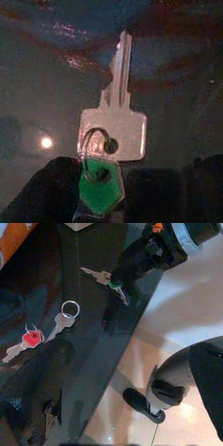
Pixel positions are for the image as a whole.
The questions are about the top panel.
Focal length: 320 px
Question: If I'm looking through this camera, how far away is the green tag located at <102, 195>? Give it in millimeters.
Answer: 114 millimeters.

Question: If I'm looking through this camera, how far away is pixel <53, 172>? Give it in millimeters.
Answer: 87 millimeters.

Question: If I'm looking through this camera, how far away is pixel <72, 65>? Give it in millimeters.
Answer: 135 millimeters.

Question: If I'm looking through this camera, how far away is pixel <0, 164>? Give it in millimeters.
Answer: 128 millimeters.

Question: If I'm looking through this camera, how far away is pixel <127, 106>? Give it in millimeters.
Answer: 123 millimeters.

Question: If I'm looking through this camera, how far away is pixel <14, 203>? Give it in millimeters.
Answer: 75 millimeters.

